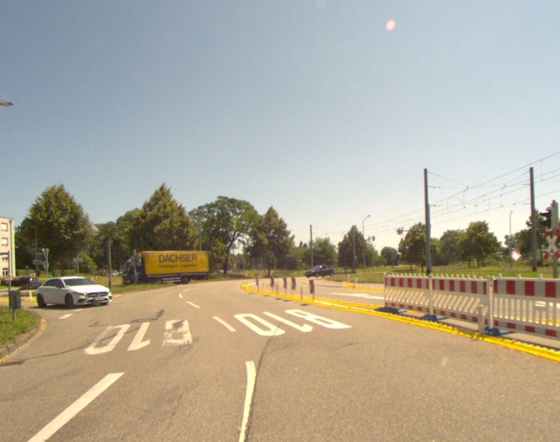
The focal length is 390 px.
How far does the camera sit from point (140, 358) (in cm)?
720

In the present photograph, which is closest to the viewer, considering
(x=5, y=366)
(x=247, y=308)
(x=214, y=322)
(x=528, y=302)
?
(x=528, y=302)

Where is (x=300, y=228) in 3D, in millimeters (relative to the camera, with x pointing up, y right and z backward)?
(-1405, 3388, -64455)

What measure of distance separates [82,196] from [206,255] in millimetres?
15987

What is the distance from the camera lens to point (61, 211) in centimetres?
4374

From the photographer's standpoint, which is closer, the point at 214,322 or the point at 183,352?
the point at 183,352

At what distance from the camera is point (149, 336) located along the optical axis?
9.48 metres

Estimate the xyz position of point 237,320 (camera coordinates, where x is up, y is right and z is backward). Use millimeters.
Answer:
(-2973, -1271, -11466)

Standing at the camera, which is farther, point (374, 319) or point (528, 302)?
point (374, 319)

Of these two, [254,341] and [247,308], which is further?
[247,308]

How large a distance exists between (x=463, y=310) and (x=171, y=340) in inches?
315

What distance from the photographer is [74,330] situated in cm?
1110

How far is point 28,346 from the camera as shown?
8.96 metres

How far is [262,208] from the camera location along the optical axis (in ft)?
217

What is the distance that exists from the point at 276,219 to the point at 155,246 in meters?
22.4

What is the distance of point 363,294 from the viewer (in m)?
16.6

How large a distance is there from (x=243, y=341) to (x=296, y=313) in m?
4.18

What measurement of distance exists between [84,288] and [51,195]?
33.6m

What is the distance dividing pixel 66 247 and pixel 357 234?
5275cm

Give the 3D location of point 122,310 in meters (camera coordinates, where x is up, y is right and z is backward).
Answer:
(-3.72, -6.58, -16.15)

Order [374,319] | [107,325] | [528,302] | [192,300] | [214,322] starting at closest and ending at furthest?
[528,302] < [374,319] < [214,322] < [107,325] < [192,300]

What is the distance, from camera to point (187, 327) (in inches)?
421

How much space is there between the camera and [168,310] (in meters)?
15.0
